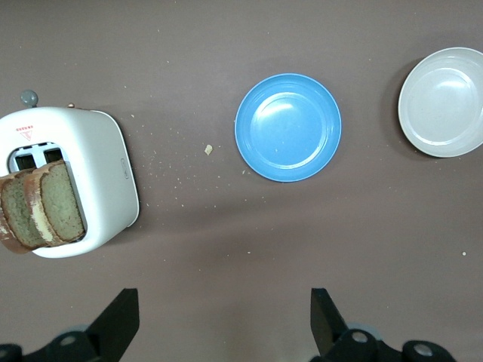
What's the actual width across the plate seen at column 287, row 122? (Unit: mm) Roughly is fine. Reply in plain English. Probably around 198 mm.
Could you check which is nearer to the camera, the toaster or the plate seen at column 287, row 122? Reply in plain English. The toaster is closer.
Tell me the distance between the top bread slice seen at column 53, row 207 and the toaster seen at column 39, row 136. (Unit: mm) Roughly is fine. Reply in plain English. Around 109 mm.
